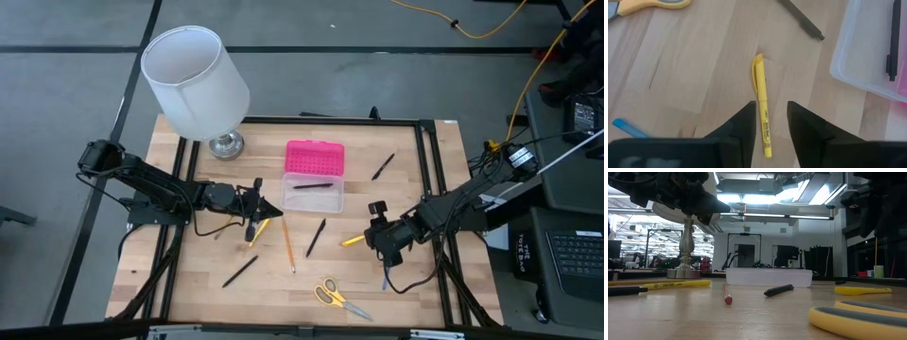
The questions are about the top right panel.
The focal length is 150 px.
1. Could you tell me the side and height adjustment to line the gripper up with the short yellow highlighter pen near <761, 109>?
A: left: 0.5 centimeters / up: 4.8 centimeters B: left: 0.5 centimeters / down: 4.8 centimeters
B
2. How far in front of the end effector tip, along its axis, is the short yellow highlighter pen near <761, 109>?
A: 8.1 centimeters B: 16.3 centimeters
A
